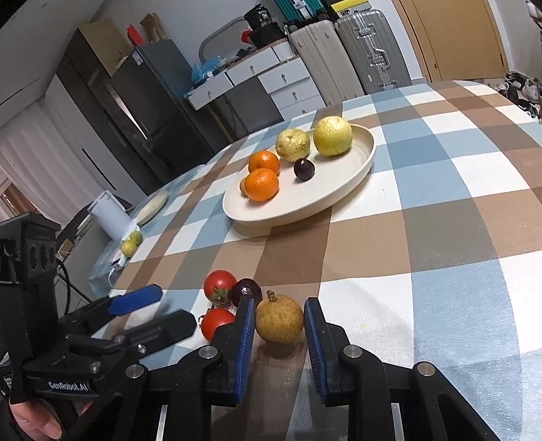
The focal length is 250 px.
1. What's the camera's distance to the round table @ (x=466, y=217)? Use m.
Somewhere near 0.141 m.
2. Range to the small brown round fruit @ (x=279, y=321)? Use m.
It's roughly 0.116 m from the lens.
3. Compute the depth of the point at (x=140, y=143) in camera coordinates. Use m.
It's roughly 2.328 m from the lens.
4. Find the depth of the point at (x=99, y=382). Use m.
That's 0.071 m.
